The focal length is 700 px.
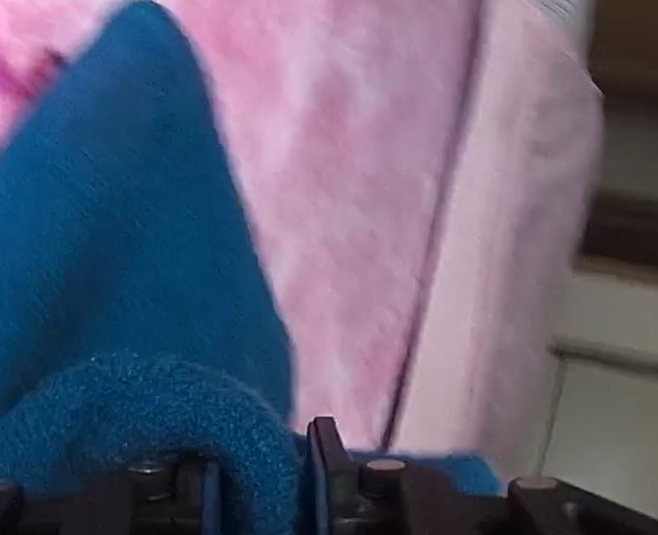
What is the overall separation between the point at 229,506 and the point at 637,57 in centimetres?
259.3

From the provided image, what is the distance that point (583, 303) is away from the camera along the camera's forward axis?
2.23 metres

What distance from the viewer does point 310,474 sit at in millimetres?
111

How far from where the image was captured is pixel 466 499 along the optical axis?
0.302ft

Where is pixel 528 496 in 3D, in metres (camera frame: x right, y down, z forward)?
(0.028, 0.031, 0.089)

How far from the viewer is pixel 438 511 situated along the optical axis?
0.286ft

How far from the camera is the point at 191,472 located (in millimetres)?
104

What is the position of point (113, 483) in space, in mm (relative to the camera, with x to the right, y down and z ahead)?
(-30, 30, 91)

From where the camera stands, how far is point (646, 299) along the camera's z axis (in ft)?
7.13

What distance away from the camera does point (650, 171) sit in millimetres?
3235

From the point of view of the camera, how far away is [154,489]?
96mm

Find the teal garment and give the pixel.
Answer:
[65, 268]
